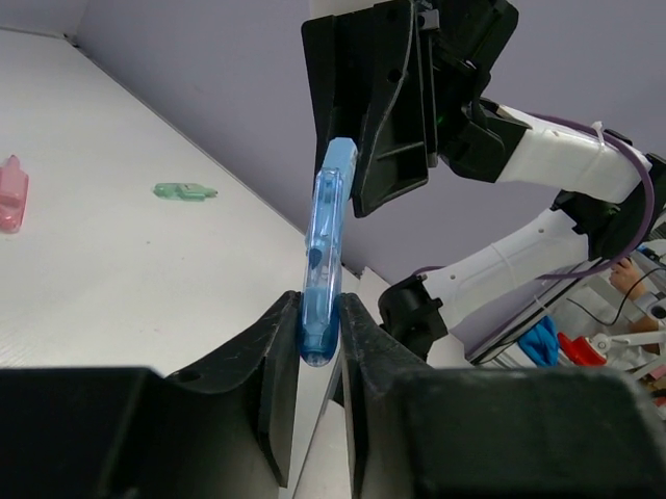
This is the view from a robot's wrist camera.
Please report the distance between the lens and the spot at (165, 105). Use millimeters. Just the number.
800
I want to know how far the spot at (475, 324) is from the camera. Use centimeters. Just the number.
85.0
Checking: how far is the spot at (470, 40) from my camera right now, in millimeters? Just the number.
289
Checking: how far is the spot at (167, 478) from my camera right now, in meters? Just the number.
0.044
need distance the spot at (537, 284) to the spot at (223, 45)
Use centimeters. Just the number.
74.6
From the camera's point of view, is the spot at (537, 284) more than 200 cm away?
No
